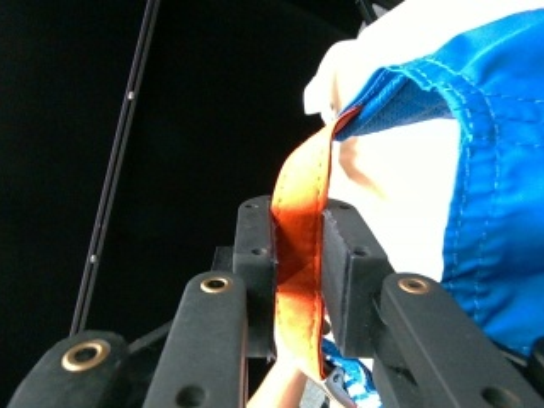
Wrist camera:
how much behind pixel <56, 293> is pixel <291, 121>
I need it in metres.

0.36 m

Find the distance between pixel <119, 201> and the camera. I need it in metres.

1.25 m

the camera and pixel <289, 22> more than 2.7 m apart?

no

Give me the depth of pixel <133, 232>. I need it in metres.

1.28 m

what is distance between pixel <289, 22> and pixel <53, 194>
I need it in metres.

1.12 m

distance camera pixel <53, 194>
I need it in metres.

1.16 m

Give me the depth of pixel <79, 45>. I need it in metres.

1.16 m

